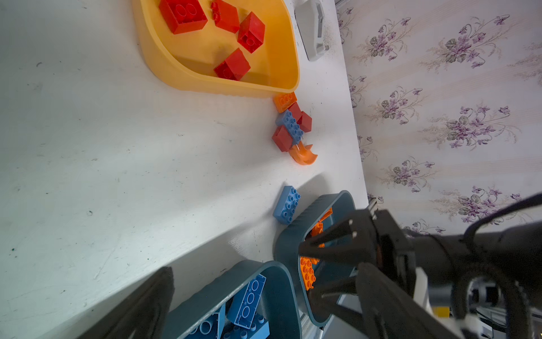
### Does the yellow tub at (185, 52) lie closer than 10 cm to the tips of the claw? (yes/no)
no

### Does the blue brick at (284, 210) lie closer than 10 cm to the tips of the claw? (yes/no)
no

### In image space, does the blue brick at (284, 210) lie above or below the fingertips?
above

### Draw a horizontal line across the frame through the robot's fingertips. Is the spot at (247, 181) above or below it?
above

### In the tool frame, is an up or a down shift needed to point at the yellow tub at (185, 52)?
up

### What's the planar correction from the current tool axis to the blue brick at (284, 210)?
right by 3.5 cm, down by 13.5 cm

